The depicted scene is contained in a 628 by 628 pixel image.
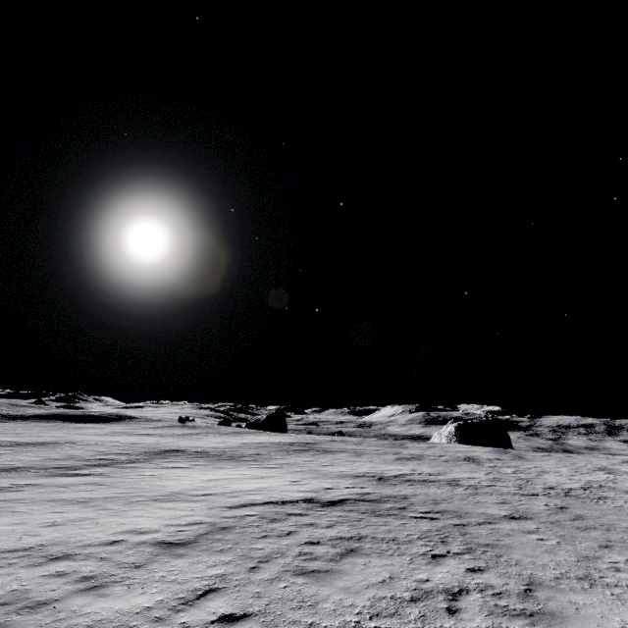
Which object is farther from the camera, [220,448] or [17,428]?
[17,428]

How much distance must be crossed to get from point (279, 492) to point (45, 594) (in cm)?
1092

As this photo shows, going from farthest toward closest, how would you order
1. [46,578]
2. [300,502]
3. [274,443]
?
[274,443] → [300,502] → [46,578]

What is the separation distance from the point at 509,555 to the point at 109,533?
11245 mm

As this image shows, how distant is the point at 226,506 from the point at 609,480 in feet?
96.4

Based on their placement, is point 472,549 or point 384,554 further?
point 472,549

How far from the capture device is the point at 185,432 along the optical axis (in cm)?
5688

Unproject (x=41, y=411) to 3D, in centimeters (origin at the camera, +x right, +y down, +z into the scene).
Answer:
(-6320, 2266, 7288)

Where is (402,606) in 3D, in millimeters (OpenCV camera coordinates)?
(1643, 5418, 5809)

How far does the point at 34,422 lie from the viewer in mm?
61375

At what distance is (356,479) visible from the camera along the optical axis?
20.2 meters

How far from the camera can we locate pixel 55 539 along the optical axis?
847 cm

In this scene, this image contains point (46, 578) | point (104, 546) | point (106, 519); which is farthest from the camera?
point (106, 519)

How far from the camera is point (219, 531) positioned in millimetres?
9523

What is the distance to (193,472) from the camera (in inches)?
818

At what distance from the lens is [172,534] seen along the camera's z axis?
9117mm

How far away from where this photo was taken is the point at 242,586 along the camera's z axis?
6293 mm

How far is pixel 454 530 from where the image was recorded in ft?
35.0

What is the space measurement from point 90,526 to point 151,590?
5312 mm

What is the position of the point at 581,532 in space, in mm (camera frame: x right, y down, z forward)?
(9487, 7746, 11141)

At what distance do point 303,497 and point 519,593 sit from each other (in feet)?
32.3

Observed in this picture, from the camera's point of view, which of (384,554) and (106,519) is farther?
(106,519)

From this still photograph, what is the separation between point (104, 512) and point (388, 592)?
10.3 m
